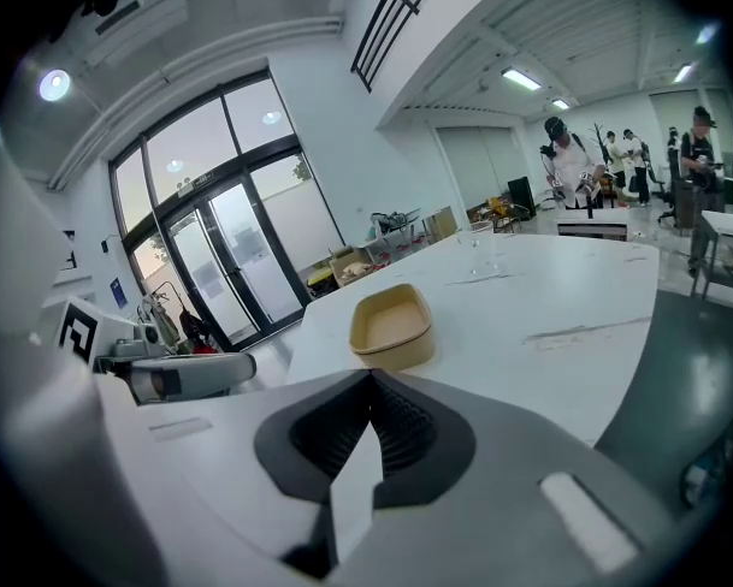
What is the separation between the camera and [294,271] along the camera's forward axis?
2.714m

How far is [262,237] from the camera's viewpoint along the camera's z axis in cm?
247.8

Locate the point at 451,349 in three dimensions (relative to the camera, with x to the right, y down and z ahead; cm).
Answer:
(11.1, 7.4, 22.0)

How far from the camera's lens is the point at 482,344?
20.2 centimetres

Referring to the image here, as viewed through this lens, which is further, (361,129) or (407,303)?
(361,129)

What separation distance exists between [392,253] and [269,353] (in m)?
2.211

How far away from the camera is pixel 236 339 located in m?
2.671

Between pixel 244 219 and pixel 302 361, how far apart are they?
9.538ft

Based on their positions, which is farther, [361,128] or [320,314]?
[361,128]

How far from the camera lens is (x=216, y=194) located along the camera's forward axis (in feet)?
6.899

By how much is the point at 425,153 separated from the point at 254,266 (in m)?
3.434

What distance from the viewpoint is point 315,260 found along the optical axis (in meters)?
2.801

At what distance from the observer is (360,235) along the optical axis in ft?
8.751

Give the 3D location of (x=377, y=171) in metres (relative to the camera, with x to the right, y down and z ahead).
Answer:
(0.158, -1.906, 2.500)

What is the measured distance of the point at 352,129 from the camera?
2.240 m

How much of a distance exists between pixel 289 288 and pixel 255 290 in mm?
537

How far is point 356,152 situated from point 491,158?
125.02 inches

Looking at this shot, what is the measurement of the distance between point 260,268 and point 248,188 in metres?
1.252

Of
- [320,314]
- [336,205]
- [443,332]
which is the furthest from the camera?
[336,205]

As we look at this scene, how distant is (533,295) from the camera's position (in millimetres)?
221

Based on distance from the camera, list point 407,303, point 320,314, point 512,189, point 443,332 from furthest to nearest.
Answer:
point 512,189 → point 320,314 → point 407,303 → point 443,332

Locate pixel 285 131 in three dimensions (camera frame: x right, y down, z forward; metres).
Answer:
(-1.308, -2.541, 2.153)

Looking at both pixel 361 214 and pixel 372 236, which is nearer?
pixel 372 236
